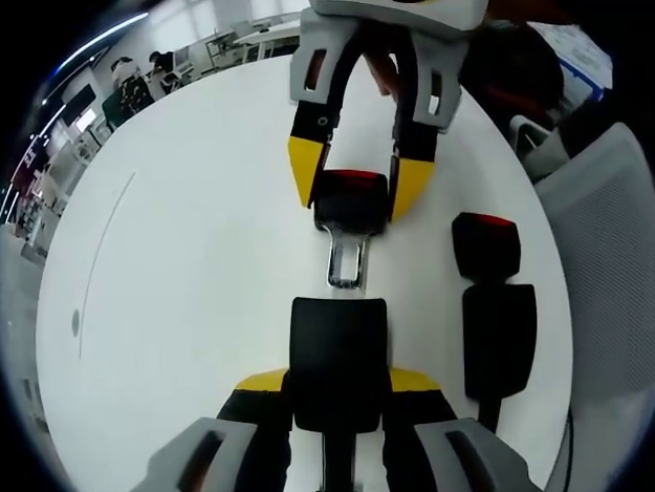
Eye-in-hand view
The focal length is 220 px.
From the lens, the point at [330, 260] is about 15.4 cm away.
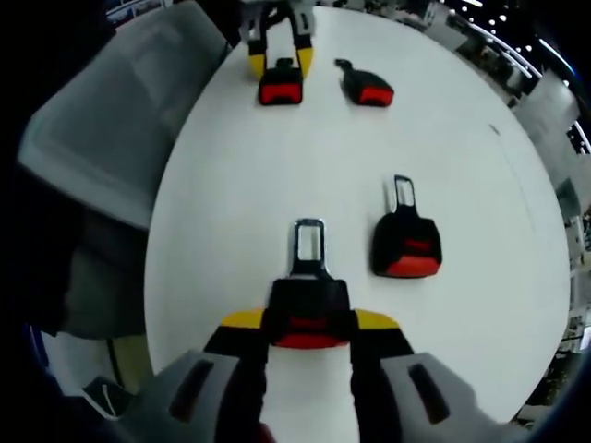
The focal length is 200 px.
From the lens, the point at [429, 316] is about 12.6 cm away.
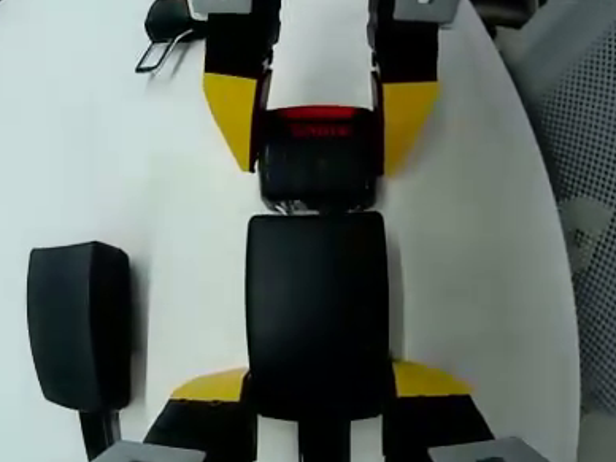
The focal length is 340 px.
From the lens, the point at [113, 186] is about 16.2 cm away.
